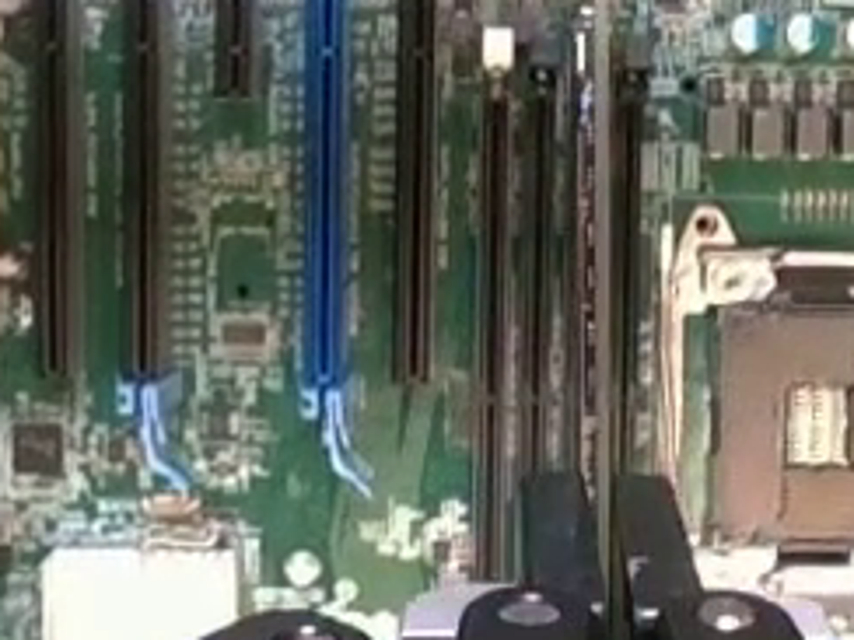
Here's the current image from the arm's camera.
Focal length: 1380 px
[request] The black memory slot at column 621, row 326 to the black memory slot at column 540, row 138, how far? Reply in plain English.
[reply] The distance separating the black memory slot at column 621, row 326 and the black memory slot at column 540, row 138 is roughly 0.048 m.
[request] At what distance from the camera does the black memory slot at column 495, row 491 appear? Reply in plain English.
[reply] In this image, the depth of the black memory slot at column 495, row 491 is roughly 0.321 m.
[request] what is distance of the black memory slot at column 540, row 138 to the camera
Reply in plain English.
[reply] Seen from the camera, the black memory slot at column 540, row 138 lies at a depth of 0.316 m.
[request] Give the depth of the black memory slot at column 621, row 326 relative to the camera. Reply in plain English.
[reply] The distance from the camera to the black memory slot at column 621, row 326 comes out to 0.321 m.
